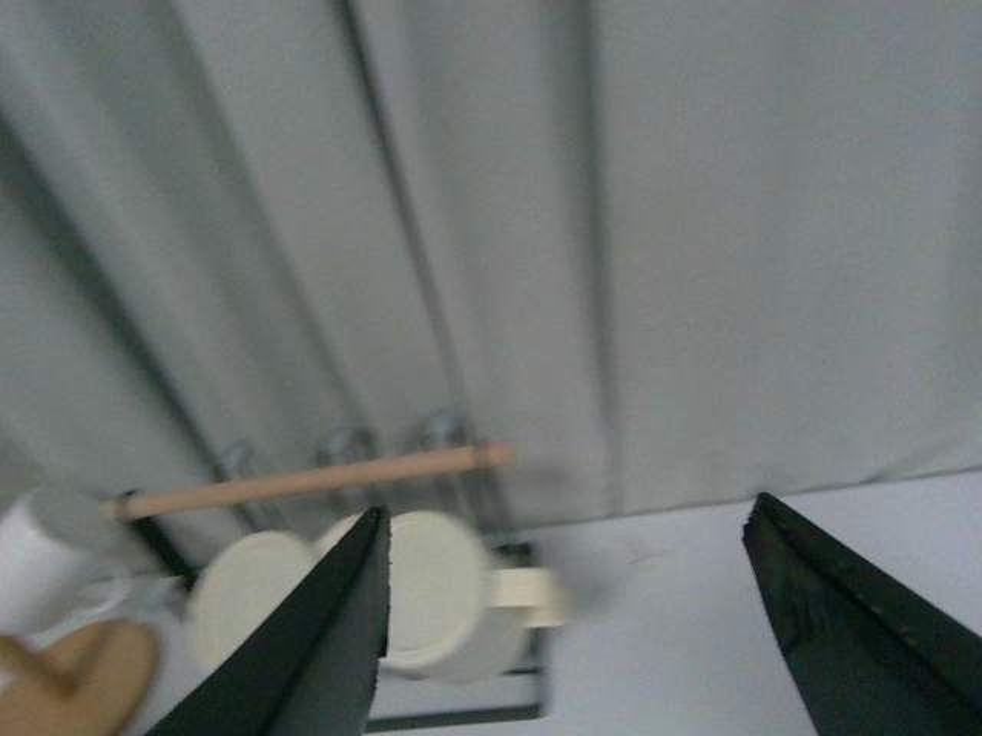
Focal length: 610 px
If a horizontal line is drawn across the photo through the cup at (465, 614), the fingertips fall above it.
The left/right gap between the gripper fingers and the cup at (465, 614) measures 21 millimeters left.
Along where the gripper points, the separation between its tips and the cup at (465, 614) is 119 millimeters.
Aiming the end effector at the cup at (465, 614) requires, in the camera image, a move down.
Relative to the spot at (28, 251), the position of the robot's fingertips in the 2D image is lower.
